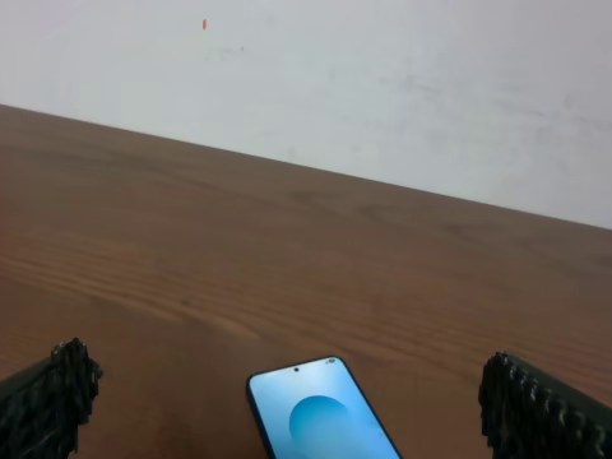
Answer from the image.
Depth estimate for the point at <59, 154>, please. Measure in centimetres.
50.7cm.
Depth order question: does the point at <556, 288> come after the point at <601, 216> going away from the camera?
No.
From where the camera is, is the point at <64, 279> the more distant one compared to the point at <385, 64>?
No.
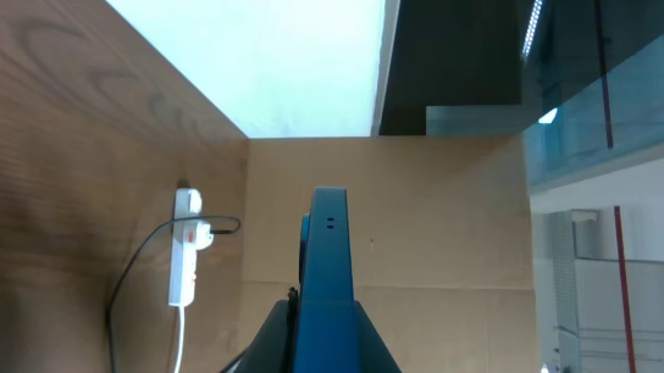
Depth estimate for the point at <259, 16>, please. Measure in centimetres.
53.0cm.
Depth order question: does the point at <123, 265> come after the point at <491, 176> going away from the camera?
No.
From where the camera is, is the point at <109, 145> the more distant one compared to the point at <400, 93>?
No.
